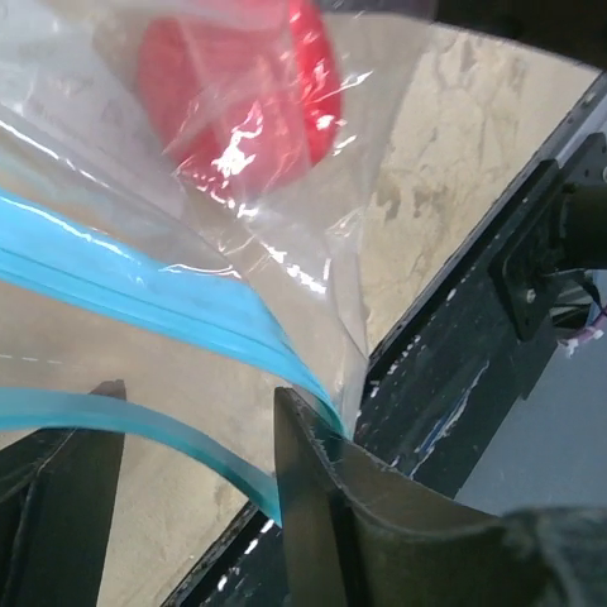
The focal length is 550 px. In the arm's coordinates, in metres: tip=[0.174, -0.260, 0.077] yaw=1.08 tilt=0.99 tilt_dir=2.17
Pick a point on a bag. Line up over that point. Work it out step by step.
Bag: pixel (30, 192)
Where the gripper would land: (100, 370)
Error right in the image ≈ -0.028 m
Error up in the image ≈ 0.062 m
Image right, in the arm's axes = (cos(yaw), sin(yaw)) = (cos(1.08), sin(1.08)) = (0.471, 0.882)
Image up, in the arm's axes = (-sin(yaw), cos(yaw)) = (-0.882, 0.471)
Move = error right × image right + error up × image up = -0.028 × (0.471, 0.882) + 0.062 × (-0.882, 0.471) = (-0.068, 0.005) m
Target = tip + move = (0.174, -0.260) + (-0.068, 0.005) = (0.106, -0.255) m
Length of the move = √((-0.068)² + 0.005²) = 0.068 m
Lined up before the move (within 0.02 m)? 0.068 ≥ 0.02, so no
